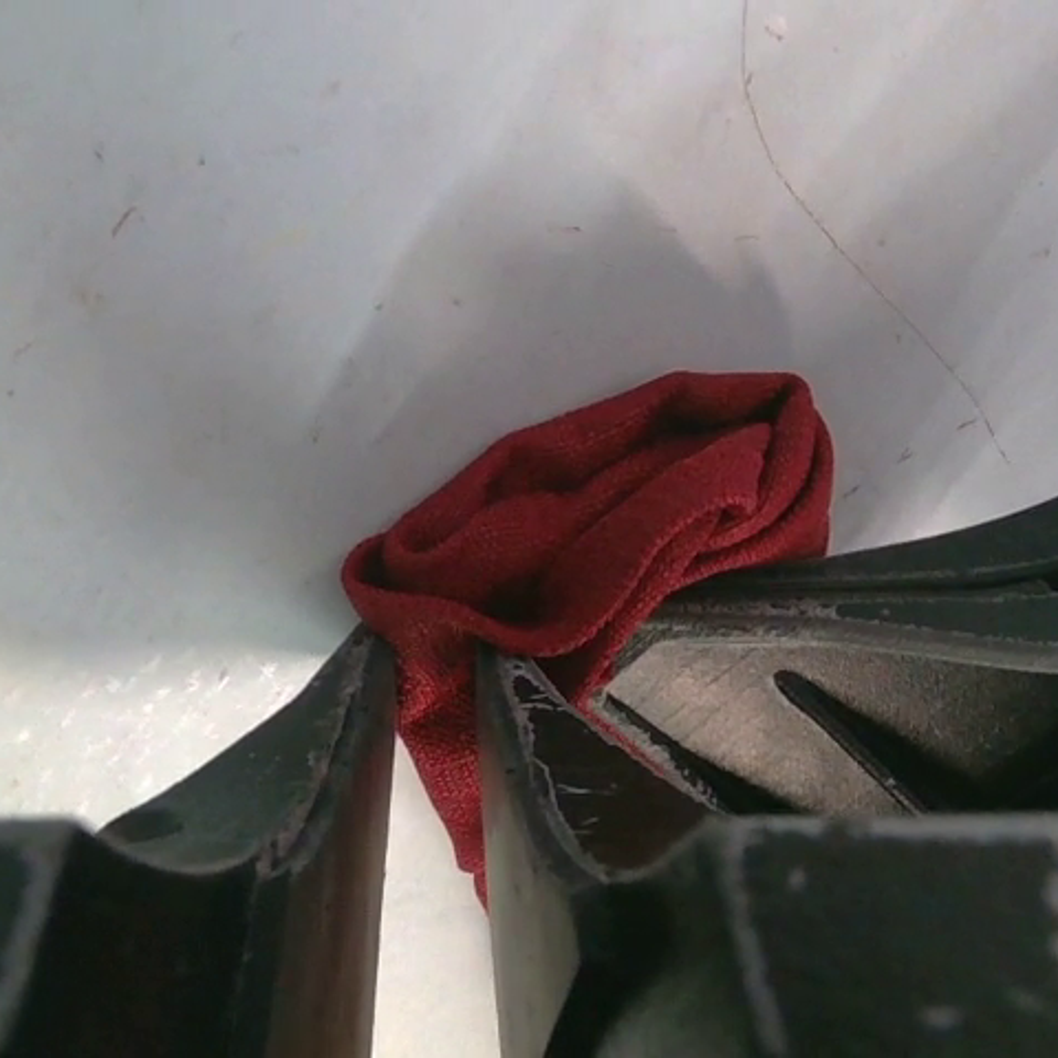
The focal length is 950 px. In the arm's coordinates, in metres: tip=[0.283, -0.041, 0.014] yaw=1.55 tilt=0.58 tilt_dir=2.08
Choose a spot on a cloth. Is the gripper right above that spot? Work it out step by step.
Cloth: pixel (657, 490)
Going straight down, the gripper lands at: (429, 646)
Gap right in the image ≈ 0.031 m
Gap up in the image ≈ 0.026 m
Image right, in the arm's axes = (cos(yaw), sin(yaw)) = (cos(1.55), sin(1.55)) = (0.021, 1.000)
Image up, in the arm's axes = (-sin(yaw), cos(yaw)) = (-1.000, 0.021)
Move = gap right × image right + gap up × image up = 0.031 × (0.021, 1.000) + 0.026 × (-1.000, 0.021) = (-0.025, 0.032) m
New position = tip + move = (0.283, -0.041) + (-0.025, 0.032) = (0.258, -0.009) m
Distance to move = √((-0.025)² + 0.032²) = 0.041 m
Lined up (within 0.02 m)? 0.041 ≥ 0.02, so no
